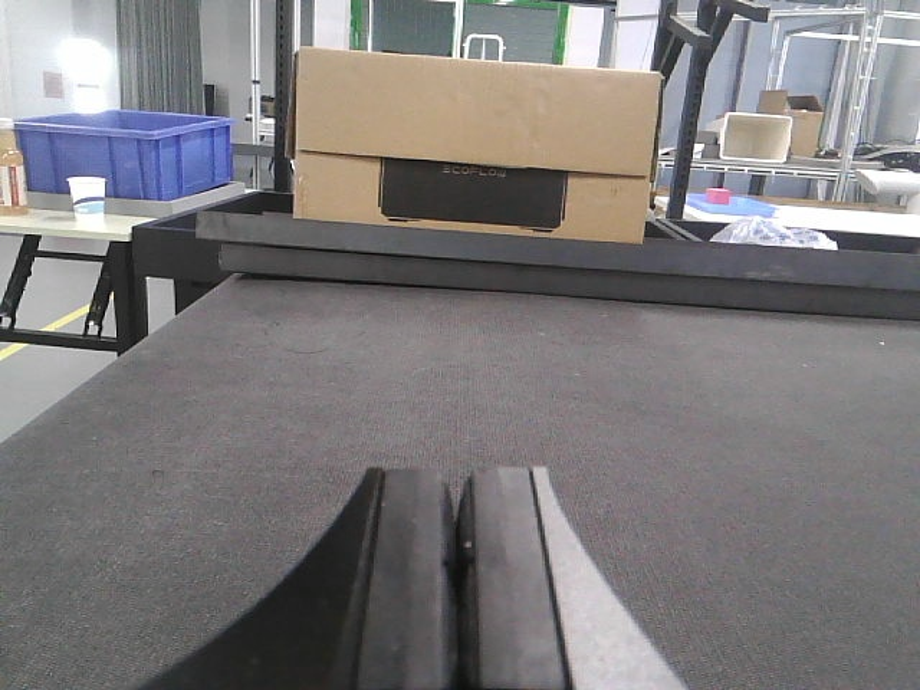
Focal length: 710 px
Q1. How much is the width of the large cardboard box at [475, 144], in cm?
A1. about 20.6 centimetres

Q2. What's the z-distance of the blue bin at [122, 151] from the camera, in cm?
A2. about 139.2 centimetres

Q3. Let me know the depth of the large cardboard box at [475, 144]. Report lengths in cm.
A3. about 88.5 centimetres

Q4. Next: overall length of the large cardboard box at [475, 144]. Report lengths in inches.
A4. about 17.7 inches

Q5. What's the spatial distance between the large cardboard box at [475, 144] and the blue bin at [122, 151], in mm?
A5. about 834 millimetres

